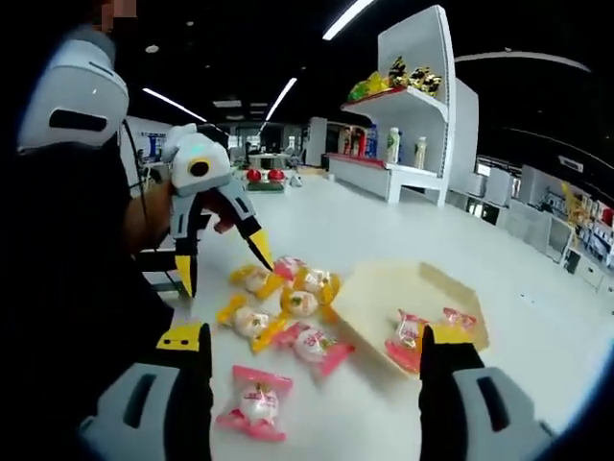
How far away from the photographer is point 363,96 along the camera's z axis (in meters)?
0.957

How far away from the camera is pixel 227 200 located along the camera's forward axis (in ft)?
0.783

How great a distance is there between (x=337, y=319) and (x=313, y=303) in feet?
0.127

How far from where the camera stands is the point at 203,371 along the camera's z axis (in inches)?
2.40

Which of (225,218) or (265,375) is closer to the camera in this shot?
(265,375)

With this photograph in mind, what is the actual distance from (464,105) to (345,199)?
298.6 cm

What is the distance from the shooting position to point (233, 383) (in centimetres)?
13.2

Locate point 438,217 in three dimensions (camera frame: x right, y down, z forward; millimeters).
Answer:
(489, -54, 702)

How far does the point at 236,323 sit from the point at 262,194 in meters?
0.640

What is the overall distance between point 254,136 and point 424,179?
553.6cm

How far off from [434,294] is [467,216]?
0.802m

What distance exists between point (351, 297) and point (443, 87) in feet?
3.631

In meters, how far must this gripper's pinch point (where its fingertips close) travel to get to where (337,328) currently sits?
0.099

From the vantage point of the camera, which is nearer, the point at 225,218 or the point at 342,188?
the point at 225,218

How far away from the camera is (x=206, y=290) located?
24.2cm

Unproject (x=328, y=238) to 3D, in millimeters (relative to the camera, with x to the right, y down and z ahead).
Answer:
(27, 16, 434)

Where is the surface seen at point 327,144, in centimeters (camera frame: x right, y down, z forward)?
(37.9, -279.2, 612.5)

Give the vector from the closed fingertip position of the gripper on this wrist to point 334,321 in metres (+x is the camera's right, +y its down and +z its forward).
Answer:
(0.010, 0.049, 0.091)

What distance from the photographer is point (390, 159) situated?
0.852 m

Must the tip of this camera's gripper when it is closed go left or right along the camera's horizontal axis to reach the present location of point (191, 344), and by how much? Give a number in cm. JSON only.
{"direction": "left", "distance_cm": 6.9}

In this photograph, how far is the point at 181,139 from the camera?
19.0 centimetres

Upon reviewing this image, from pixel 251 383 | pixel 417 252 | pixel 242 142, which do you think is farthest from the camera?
pixel 242 142

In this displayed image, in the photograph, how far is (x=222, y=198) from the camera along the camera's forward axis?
0.242 meters

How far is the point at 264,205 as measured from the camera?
24.91 inches

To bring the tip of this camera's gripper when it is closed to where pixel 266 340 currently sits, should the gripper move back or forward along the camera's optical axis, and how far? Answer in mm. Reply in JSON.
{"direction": "forward", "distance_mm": 50}

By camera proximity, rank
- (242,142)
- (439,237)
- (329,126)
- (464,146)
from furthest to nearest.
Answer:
(329,126) > (242,142) > (464,146) > (439,237)

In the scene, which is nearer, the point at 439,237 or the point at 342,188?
the point at 439,237
